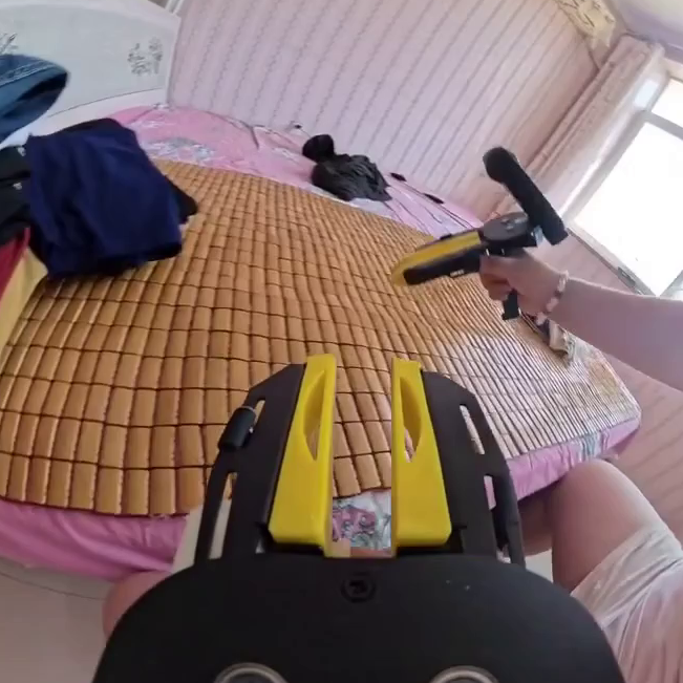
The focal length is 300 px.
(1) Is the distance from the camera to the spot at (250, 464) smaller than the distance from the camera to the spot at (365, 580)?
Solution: no
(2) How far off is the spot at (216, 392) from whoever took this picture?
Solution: About 0.26 meters from the camera.
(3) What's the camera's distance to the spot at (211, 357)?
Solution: Close to 0.29 meters.
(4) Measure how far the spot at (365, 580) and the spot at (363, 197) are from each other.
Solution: That's roughly 1.04 meters.
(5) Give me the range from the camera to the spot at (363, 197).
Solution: Roughly 0.94 meters.
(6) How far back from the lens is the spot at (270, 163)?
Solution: Around 0.86 meters.
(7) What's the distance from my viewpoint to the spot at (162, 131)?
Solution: 0.80 meters, roughly.
